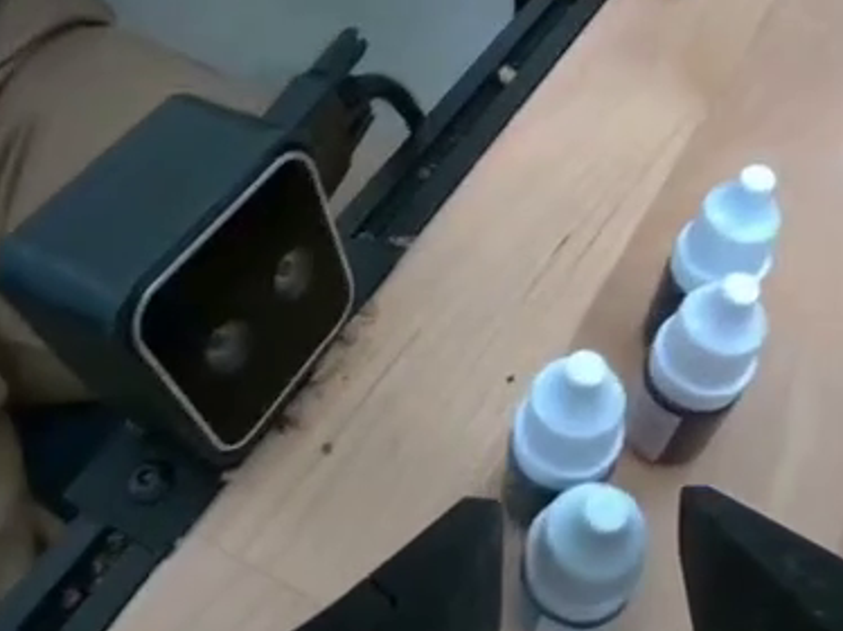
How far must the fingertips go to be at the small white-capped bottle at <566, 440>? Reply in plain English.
From the fingertips, the distance to the small white-capped bottle at <566, 440> comes to 12 mm.
